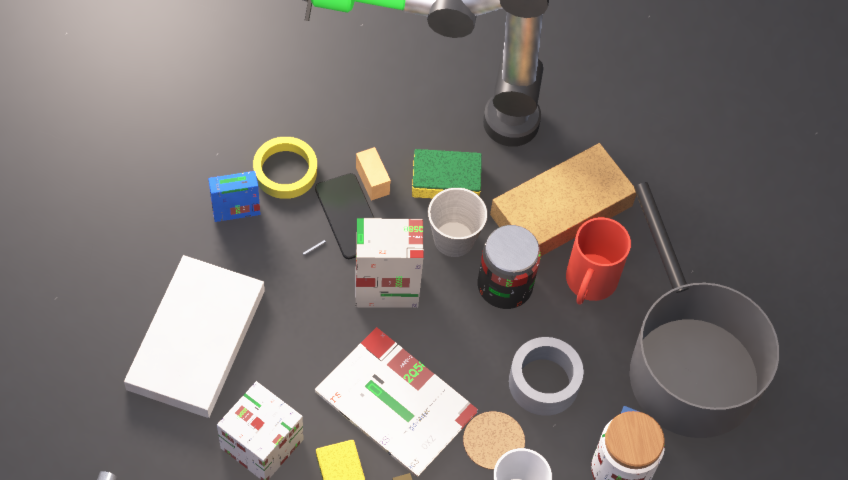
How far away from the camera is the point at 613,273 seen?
2.412 m

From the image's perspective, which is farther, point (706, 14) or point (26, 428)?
point (706, 14)

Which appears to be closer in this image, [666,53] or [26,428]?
[26,428]

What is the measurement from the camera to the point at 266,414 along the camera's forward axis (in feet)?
7.446

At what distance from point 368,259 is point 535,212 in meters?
0.313

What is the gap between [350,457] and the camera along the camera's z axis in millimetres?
2316

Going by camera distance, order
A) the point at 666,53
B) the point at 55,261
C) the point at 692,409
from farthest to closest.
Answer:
1. the point at 666,53
2. the point at 55,261
3. the point at 692,409

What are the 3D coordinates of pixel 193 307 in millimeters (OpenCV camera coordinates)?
(-341, 100, 2407)

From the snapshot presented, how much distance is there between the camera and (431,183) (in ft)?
8.285

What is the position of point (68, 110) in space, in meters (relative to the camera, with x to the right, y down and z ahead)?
(-0.567, -0.207, 2.598)

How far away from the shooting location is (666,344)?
2.449 meters

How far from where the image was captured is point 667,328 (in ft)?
8.076

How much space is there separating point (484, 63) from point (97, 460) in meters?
0.903

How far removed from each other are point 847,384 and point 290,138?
93.3 centimetres

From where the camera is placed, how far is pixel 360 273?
2.359 metres

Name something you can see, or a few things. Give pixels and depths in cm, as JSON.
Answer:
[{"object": "block", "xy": [373, 173], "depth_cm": 252.0}, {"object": "coaster", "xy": [492, 438], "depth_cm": 236.2}]

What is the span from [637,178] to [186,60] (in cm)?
75.5

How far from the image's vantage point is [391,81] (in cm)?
265.5
